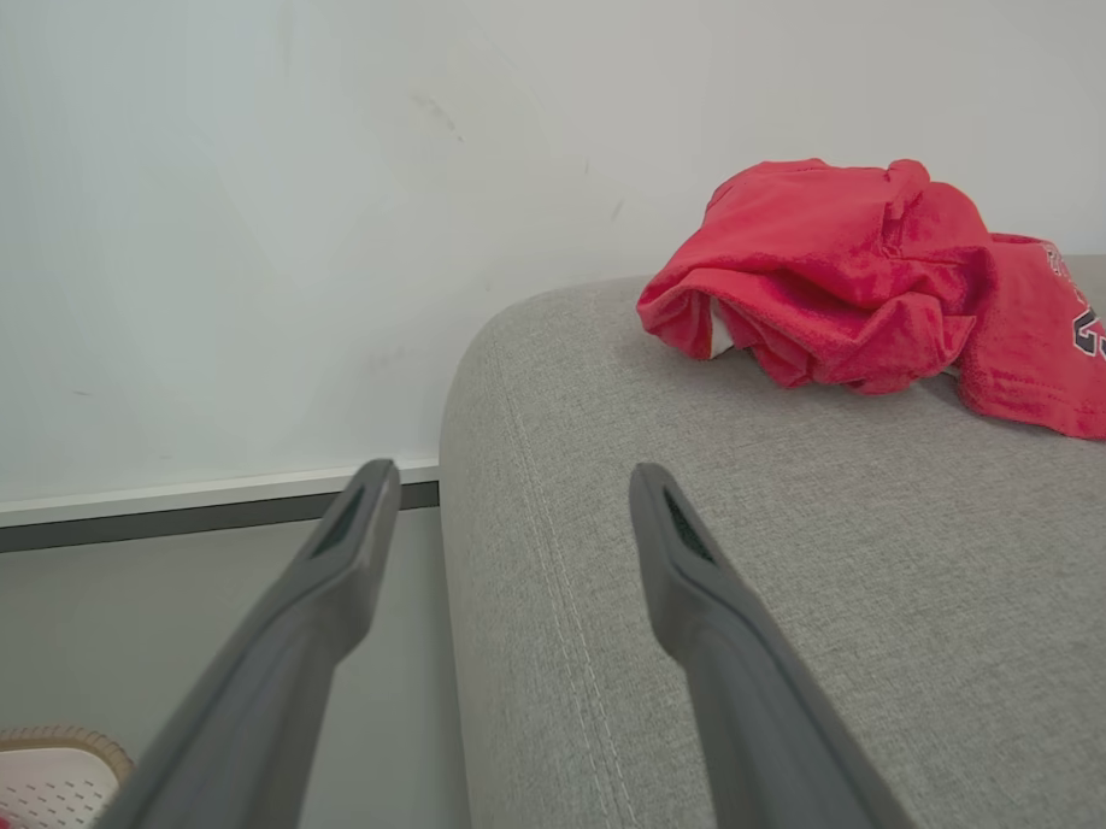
- the jersey near (836, 275) long side: 18.9 centimeters.
- closer to viewer the jersey near (836, 275) vs the seat near (957, 588): The seat.
